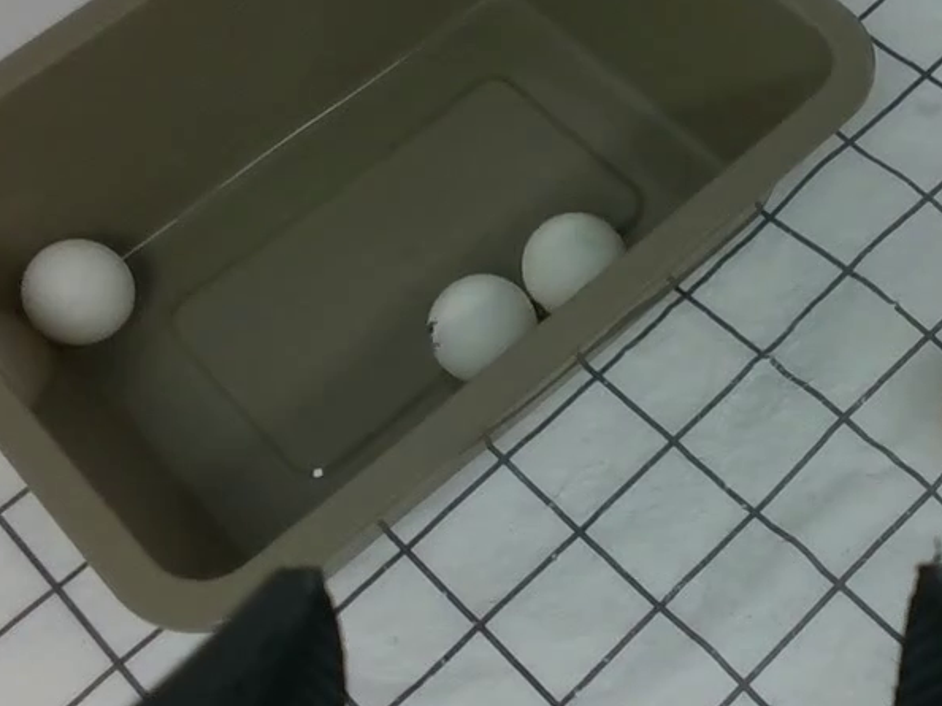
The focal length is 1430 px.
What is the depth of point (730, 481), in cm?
50.8
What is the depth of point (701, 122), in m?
0.580
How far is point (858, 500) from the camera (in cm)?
50.0
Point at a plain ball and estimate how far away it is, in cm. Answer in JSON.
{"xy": [80, 278], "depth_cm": 53.8}
